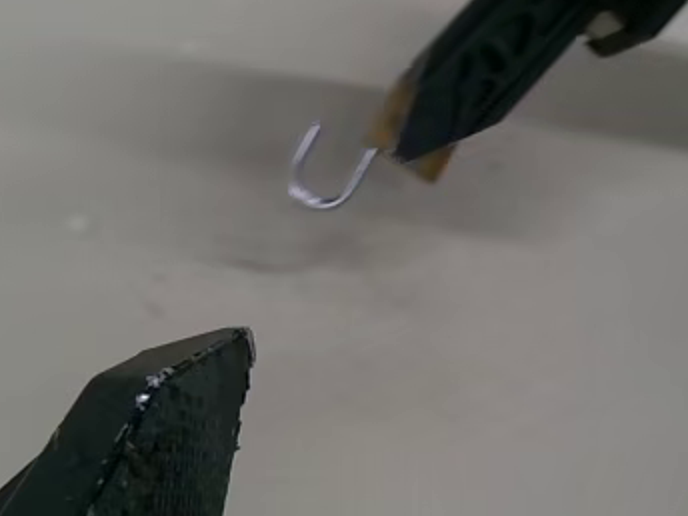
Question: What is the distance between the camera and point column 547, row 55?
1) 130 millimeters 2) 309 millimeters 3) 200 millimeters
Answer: 3)

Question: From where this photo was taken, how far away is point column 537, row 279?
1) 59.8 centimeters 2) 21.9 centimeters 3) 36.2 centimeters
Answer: 2)

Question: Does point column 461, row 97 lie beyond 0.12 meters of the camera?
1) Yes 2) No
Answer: 1)

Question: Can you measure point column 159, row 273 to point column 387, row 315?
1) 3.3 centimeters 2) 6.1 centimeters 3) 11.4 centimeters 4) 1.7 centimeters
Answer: 2)

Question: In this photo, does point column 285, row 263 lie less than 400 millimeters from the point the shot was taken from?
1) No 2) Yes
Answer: 2)

